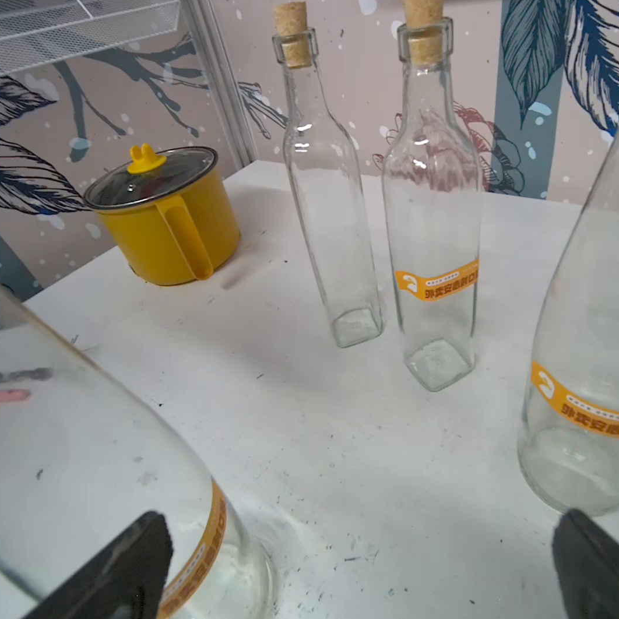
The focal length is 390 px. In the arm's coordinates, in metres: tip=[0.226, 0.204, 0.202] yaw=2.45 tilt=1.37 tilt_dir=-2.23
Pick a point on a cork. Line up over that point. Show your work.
Cork: at (292, 10)
Going straight down, the gripper lands: below the image
Offset right in the image ≈ -0.033 m
Offset up in the image ≈ 0.266 m
Image right, in the arm's axes = (cos(yaw), sin(yaw)) = (cos(2.45), sin(2.45)) = (-0.770, 0.638)
Image up, in the arm's axes = (-sin(yaw), cos(yaw)) = (-0.638, -0.770)
Move = offset right × image right + offset up × image up = -0.033 × (-0.770, 0.638) + 0.266 × (-0.638, -0.770) = (-0.144, -0.226) m
Goal = tip + move = (0.226, 0.204) + (-0.144, -0.226) = (0.082, -0.022) m
Distance to move = √((-0.144)² + (-0.226)²) = 0.268 m
Lined up already (within 0.02 m)? 0.268 ≥ 0.02, so no
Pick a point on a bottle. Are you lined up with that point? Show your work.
Bottle: at (432, 171)
Going straight down, the gripper lands: below the image
Offset right in the image ≈ 0.042 m
Offset up in the image ≈ 0.189 m
Image right, in the arm's axes = (cos(yaw), sin(yaw)) = (cos(2.45), sin(2.45)) = (-0.770, 0.638)
Image up, in the arm's axes = (-sin(yaw), cos(yaw)) = (-0.638, -0.770)
Move = offset right × image right + offset up × image up = 0.042 × (-0.770, 0.638) + 0.189 × (-0.638, -0.770) = (-0.153, -0.119) m
Goal = tip + move = (0.226, 0.204) + (-0.153, -0.119) = (0.073, 0.085) m
Distance to move = √((-0.153)² + (-0.119)²) = 0.194 m
Lined up (within 0.02 m)? 0.194 ≥ 0.02, so no
